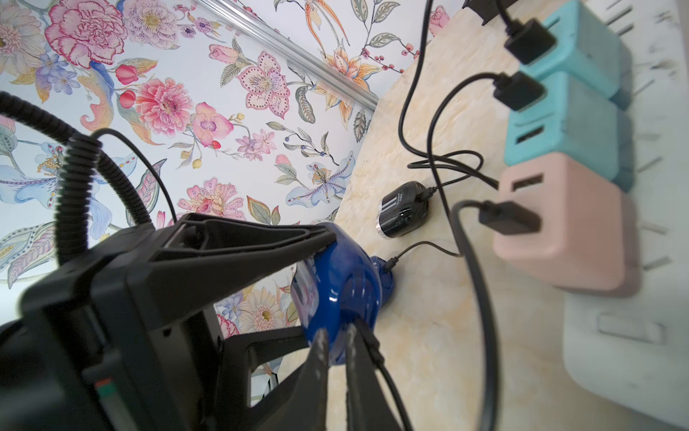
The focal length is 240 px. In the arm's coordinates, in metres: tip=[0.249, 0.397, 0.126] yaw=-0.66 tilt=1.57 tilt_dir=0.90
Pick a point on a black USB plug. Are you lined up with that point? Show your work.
Black USB plug: at (506, 217)
Going straight down, the gripper lands at: (338, 344)
Offset right in the image ≈ 0.069 m
Offset up in the image ≈ 0.012 m
Image right, in the arm's axes = (cos(yaw), sin(yaw)) = (cos(-0.66), sin(-0.66)) = (0.790, -0.613)
Image up, in the arm's axes = (-sin(yaw), cos(yaw)) = (0.613, 0.790)
Move = offset right · image right + offset up · image up = 0.069 · (0.790, -0.613) + 0.012 · (0.613, 0.790) = (0.062, -0.033) m
Goal = tip + move = (0.249, 0.397) + (0.062, -0.033) = (0.311, 0.364) m
Distance to move = √(0.062² + (-0.033)²) = 0.070 m
Lined up (within 0.02 m)? 0.070 ≥ 0.02, so no
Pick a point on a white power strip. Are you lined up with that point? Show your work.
White power strip: at (620, 349)
Going straight down, the gripper lands at: (338, 344)
Offset right in the image ≈ 0.053 m
Offset up in the image ≈ -0.005 m
Image right, in the arm's axes = (cos(yaw), sin(yaw)) = (cos(-0.66), sin(-0.66)) = (0.790, -0.613)
Image up, in the arm's axes = (-sin(yaw), cos(yaw)) = (0.613, 0.790)
Move = offset right · image right + offset up · image up = 0.053 · (0.790, -0.613) + (-0.005) · (0.613, 0.790) = (0.039, -0.036) m
Goal = tip + move = (0.249, 0.397) + (0.039, -0.036) = (0.288, 0.361) m
Distance to move = √(0.039² + (-0.036)²) = 0.053 m
Lined up (within 0.02 m)? 0.053 ≥ 0.02, so no
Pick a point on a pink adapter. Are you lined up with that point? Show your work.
Pink adapter: at (580, 255)
Going straight down, the gripper lands at: (338, 344)
Offset right in the image ≈ 0.072 m
Offset up in the image ≈ 0.004 m
Image right, in the arm's axes = (cos(yaw), sin(yaw)) = (cos(-0.66), sin(-0.66)) = (0.790, -0.613)
Image up, in the arm's axes = (-sin(yaw), cos(yaw)) = (0.613, 0.790)
Move = offset right · image right + offset up · image up = 0.072 · (0.790, -0.613) + 0.004 · (0.613, 0.790) = (0.059, -0.041) m
Goal = tip + move = (0.249, 0.397) + (0.059, -0.041) = (0.308, 0.356) m
Distance to move = √(0.059² + (-0.041)²) = 0.072 m
Lined up (within 0.02 m)? 0.072 ≥ 0.02, so no
